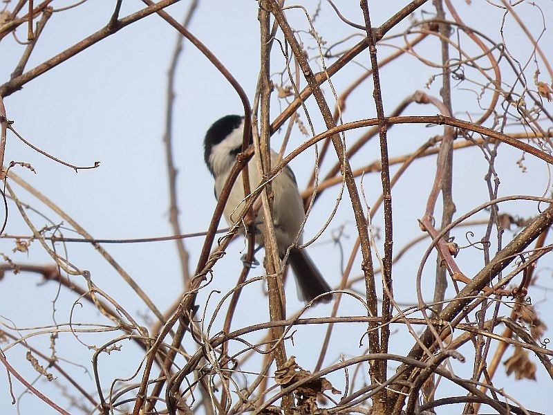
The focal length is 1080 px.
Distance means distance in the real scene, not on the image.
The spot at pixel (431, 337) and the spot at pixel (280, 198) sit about 0.231 meters from each other.
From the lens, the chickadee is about 0.521 meters away.
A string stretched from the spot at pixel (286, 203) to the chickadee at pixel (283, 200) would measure 0.002 meters.
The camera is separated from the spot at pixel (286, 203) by 0.521 meters.
